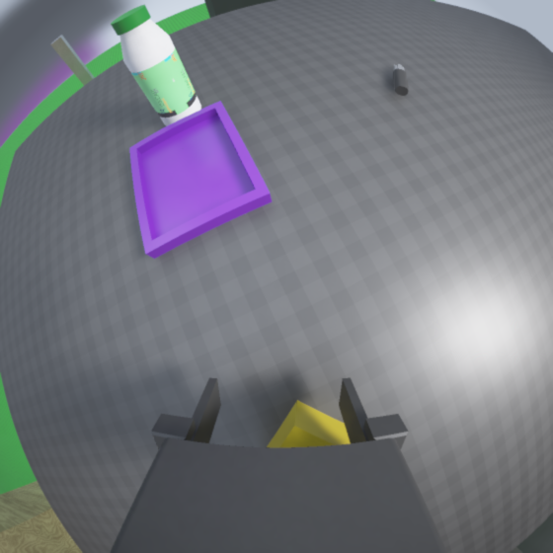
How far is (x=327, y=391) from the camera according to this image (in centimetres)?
14.5

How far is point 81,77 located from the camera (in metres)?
0.694

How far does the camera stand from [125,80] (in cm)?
25.7

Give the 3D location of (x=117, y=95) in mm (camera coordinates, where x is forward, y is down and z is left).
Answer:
(248, -263, 232)

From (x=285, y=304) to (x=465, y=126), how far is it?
0.847 feet

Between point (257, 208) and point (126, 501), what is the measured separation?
28.3 cm

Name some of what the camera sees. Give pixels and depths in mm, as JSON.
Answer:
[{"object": "tray", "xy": [193, 179], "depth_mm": 186}, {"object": "bottle", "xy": [155, 65], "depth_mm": 136}, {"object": "plug", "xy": [400, 80], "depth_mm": 181}]

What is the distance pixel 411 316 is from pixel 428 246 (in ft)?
0.172

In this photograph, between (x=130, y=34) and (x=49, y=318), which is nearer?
(x=130, y=34)

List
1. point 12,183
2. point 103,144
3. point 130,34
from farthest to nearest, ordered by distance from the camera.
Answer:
point 12,183 > point 103,144 > point 130,34

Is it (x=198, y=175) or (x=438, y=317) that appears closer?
(x=438, y=317)

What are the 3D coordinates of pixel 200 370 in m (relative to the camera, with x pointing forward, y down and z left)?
(0.156, 0.063, 0.051)

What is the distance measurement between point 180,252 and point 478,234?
233 mm

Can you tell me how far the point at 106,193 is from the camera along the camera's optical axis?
20.2 centimetres

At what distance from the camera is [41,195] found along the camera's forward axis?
224 millimetres

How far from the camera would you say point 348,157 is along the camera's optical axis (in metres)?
0.180

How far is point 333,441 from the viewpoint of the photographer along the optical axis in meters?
0.100

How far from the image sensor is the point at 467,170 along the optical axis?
167 mm
